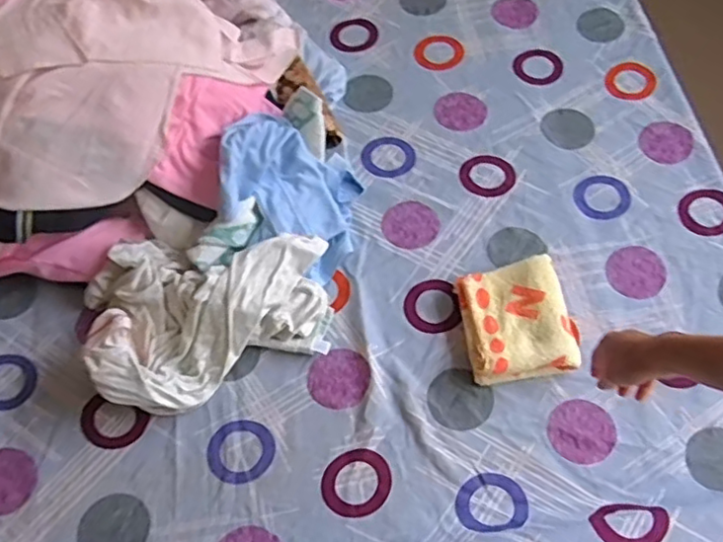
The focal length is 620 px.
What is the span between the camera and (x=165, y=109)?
3.008ft

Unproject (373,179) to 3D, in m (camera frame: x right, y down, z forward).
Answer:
(0.022, -0.155, 1.068)

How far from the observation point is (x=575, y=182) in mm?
1049

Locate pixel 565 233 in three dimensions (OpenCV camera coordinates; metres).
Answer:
(0.334, -0.061, 1.006)

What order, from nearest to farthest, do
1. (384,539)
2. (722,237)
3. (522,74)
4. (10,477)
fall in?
(384,539)
(10,477)
(722,237)
(522,74)

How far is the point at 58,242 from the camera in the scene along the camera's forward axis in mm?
966

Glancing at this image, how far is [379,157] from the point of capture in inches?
42.91

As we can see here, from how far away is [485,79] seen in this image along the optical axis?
3.791 ft

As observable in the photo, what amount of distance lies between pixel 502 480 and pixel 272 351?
377 millimetres

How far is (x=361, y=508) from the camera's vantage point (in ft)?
2.686

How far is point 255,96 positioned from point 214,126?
0.330 ft

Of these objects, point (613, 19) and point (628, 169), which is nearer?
point (628, 169)

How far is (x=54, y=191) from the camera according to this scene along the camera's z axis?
35.11 inches

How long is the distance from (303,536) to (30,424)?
42.7 cm

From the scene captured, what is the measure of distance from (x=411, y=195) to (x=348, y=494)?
19.38 inches

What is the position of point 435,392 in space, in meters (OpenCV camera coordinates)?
(0.108, 0.177, 0.898)

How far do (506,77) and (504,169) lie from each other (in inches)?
8.05

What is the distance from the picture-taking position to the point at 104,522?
83.9cm

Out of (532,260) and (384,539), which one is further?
(532,260)

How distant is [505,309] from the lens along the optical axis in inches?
36.18

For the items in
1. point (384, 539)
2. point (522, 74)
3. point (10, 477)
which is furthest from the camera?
point (522, 74)

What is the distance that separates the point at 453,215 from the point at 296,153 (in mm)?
274

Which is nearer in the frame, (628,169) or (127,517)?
(127,517)
